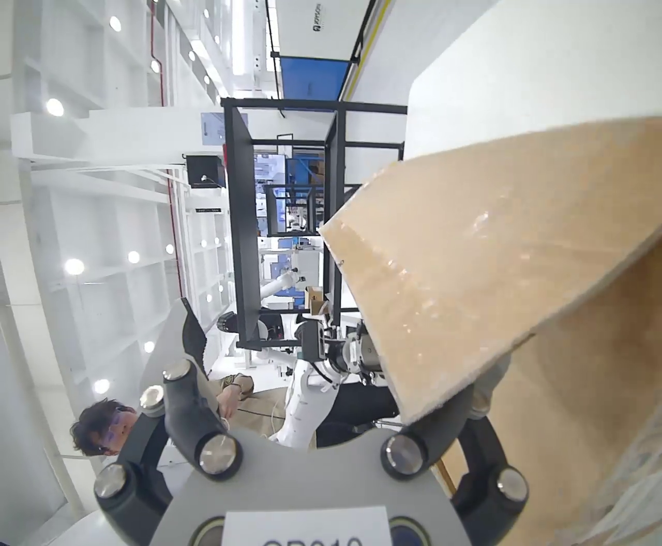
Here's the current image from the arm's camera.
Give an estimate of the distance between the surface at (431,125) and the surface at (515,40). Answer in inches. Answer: 8.6 inches
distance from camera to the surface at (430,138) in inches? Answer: 19.4 inches
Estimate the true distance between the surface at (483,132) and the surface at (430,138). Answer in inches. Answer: 6.7 inches
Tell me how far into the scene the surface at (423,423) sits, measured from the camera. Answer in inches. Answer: 2.5 inches
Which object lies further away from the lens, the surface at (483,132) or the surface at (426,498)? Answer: the surface at (483,132)
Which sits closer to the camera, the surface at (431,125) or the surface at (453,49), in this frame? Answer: the surface at (453,49)
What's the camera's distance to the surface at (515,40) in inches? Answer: 10.5 inches
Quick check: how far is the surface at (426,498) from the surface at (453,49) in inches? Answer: 22.9 inches
